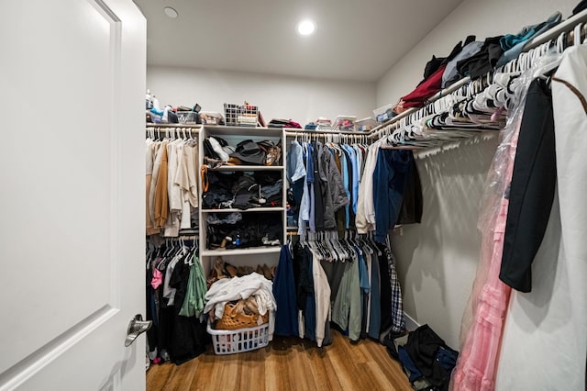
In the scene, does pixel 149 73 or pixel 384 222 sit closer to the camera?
pixel 384 222

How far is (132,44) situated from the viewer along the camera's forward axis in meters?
0.68

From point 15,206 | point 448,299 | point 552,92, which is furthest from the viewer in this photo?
point 448,299

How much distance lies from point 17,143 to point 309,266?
169 cm

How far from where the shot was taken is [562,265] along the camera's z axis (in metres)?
0.57

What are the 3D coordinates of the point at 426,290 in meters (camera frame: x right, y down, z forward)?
(1.14, 0.81, 1.73)

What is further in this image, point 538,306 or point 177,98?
point 177,98

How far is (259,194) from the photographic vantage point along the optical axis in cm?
195

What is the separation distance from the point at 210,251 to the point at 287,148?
1228 millimetres

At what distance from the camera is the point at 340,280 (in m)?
1.94

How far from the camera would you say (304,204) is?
1772 mm

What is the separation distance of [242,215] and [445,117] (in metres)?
1.72

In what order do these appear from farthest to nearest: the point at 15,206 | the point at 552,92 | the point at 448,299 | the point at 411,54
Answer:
the point at 411,54 → the point at 448,299 → the point at 552,92 → the point at 15,206

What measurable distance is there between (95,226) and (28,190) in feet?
0.56

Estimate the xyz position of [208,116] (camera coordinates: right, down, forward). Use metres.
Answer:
(-0.77, -0.72, 1.83)

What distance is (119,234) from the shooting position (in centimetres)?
62

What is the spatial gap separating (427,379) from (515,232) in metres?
1.36

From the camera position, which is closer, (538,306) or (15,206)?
(15,206)

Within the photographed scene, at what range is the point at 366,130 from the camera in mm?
2059

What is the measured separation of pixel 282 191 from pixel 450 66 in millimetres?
1447

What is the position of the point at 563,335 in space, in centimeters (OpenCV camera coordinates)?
(75, 39, 56)

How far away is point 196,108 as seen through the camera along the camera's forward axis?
1868 millimetres

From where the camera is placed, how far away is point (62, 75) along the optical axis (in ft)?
1.53
